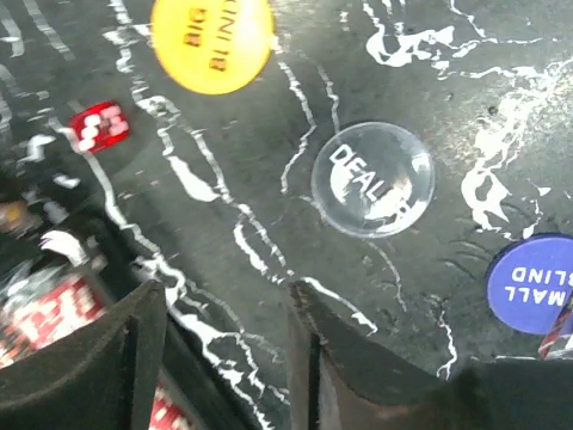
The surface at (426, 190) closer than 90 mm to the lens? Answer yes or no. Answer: no
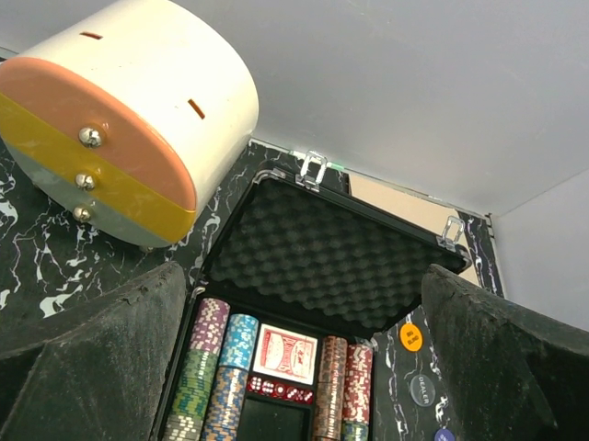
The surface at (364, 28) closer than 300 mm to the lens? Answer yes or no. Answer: no
